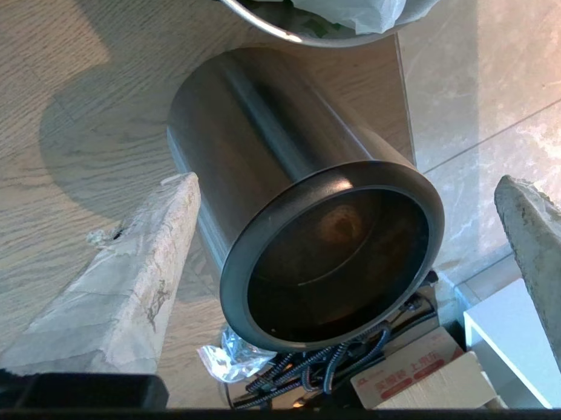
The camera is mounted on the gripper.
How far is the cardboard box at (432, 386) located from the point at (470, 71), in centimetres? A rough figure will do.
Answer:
around 73cm
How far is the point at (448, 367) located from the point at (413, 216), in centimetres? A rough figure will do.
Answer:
around 75cm
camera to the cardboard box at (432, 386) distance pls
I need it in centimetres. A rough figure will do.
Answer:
around 92cm
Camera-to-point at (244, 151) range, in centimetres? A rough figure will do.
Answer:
around 34cm
